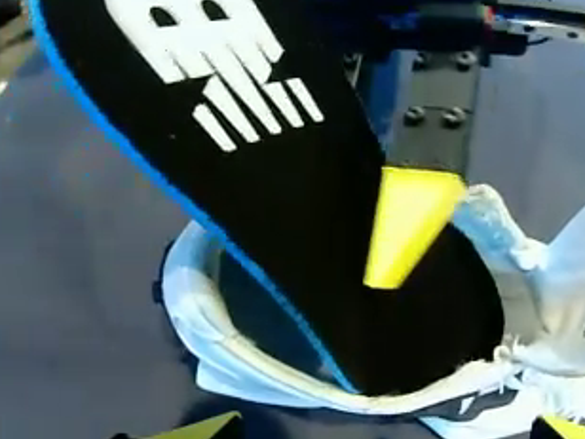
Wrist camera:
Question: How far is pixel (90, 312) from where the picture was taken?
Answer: Around 22.6 cm.

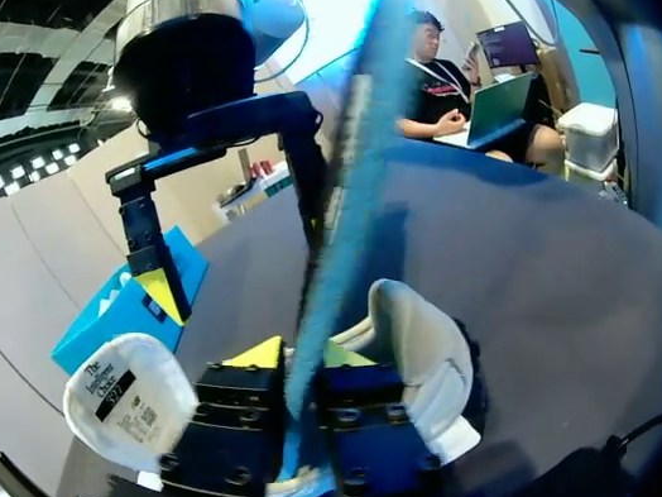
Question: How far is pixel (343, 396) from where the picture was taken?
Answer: Around 7.6 cm.

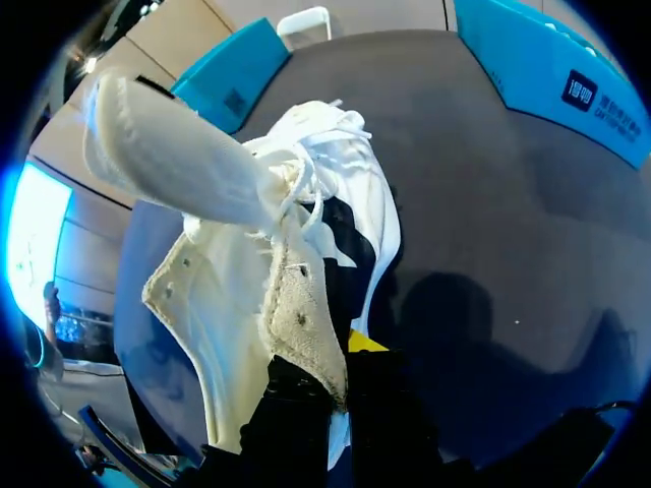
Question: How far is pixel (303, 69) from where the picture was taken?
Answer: Around 30.6 cm.

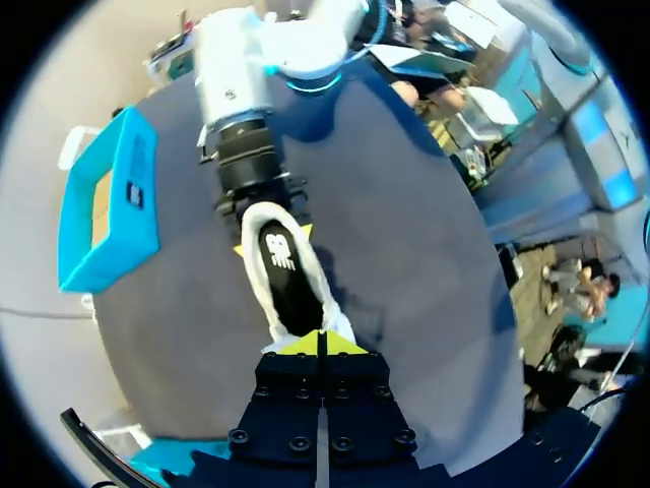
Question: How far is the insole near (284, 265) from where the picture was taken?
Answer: Around 30.4 cm.

